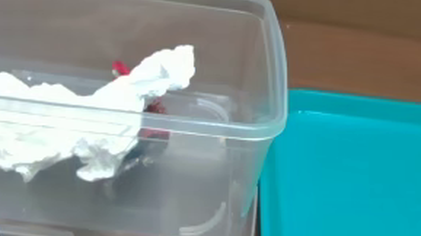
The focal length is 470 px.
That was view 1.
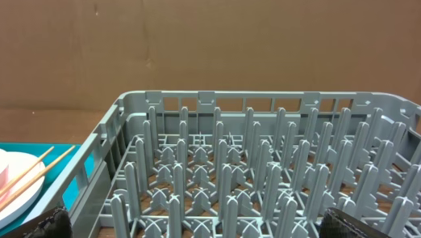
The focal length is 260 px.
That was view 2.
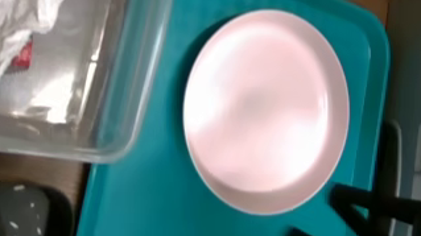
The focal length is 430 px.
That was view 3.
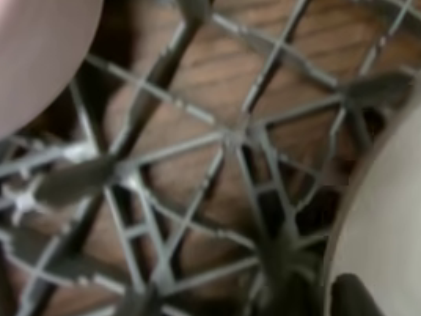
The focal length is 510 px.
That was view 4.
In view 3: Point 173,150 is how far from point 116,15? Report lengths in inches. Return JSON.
{"value_in": 4.9}
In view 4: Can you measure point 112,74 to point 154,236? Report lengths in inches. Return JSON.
{"value_in": 2.6}
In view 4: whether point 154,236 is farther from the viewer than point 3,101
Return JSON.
{"value": true}
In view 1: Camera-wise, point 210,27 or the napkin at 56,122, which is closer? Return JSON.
{"value": "napkin at 56,122"}
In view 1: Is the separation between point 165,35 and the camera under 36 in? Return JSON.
{"value": true}
